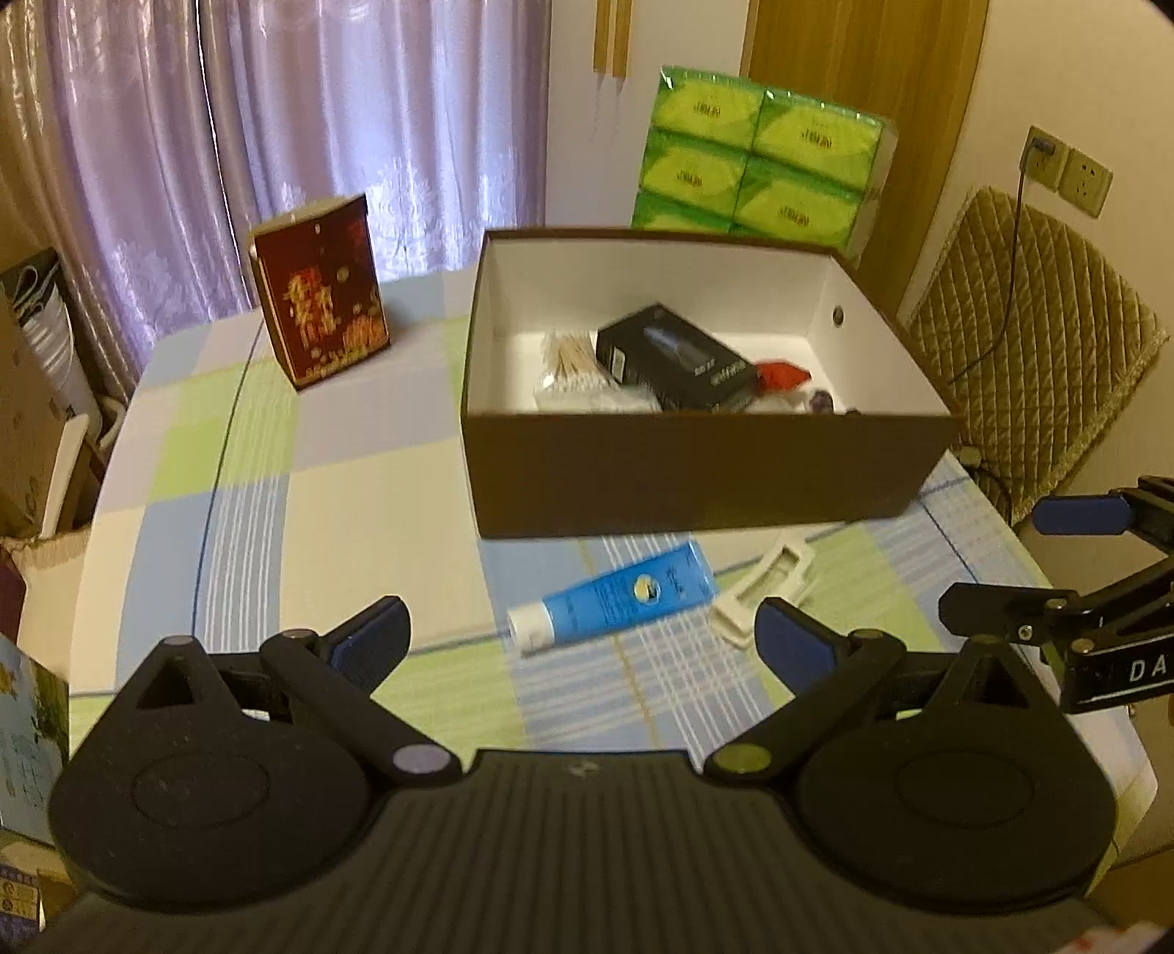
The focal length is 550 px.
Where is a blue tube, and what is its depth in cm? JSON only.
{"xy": [613, 599], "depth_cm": 33.6}
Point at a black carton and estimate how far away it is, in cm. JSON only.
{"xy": [672, 357], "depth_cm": 44.8}
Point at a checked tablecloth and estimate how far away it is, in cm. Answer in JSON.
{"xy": [221, 456], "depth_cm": 40.6}
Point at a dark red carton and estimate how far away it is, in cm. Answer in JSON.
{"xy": [320, 290], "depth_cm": 40.2}
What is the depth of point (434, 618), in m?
0.334
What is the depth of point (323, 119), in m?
1.038
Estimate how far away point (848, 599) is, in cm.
35.6
